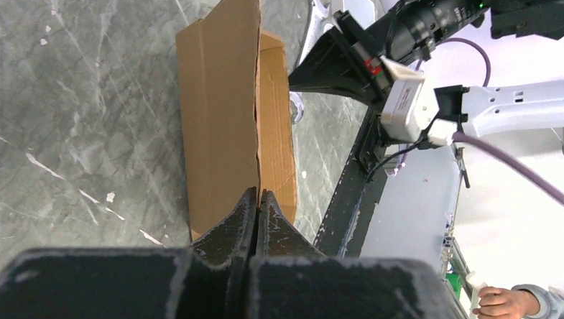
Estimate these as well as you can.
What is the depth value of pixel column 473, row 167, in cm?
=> approximately 120.8 cm
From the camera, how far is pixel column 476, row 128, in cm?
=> approximately 44.8 cm
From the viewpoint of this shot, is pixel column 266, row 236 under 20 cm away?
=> yes
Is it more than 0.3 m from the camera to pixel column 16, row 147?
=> no
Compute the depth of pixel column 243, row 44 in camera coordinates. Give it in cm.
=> approximately 16.9 cm
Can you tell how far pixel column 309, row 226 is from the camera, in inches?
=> approximately 16.7 in
